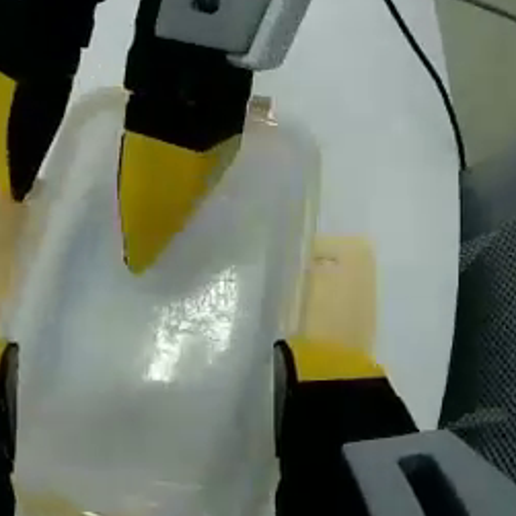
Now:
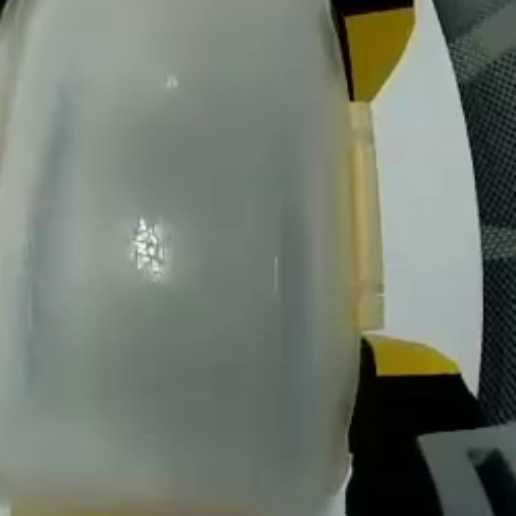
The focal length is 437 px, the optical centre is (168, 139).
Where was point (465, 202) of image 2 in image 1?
[435, 400]
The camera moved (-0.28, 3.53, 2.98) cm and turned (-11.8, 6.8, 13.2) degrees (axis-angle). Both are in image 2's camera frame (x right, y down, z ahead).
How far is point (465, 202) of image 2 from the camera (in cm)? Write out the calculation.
Same point in image 1: (435, 400)
Lens distortion: too large to triangulate
Depth by eye ≈ 17.6 cm
